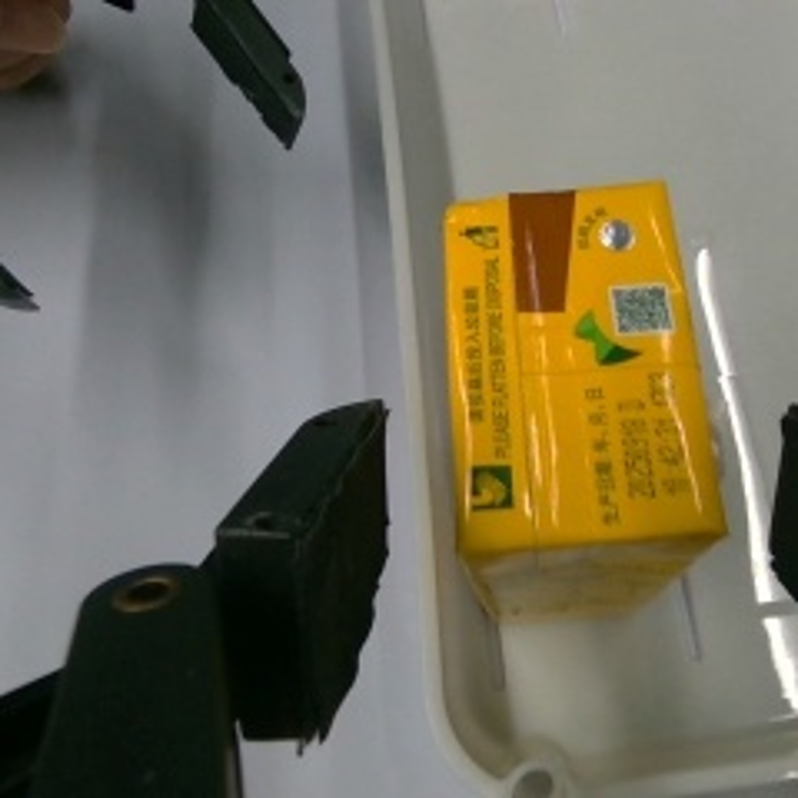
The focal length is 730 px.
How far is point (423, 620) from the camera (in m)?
0.172
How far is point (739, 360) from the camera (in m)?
0.238
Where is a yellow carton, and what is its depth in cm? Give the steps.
Position in the image: (583, 440)
Edges: (452, 412), (700, 392)
Size in pixels = √((700 - 452)² + (412 - 392)²) = 249 px
True size ≈ 4.0 cm
Distance = focal length × true size / size in pixels = 730 × 4.0 / 249 = 11.7 cm
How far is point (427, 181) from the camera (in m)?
0.247
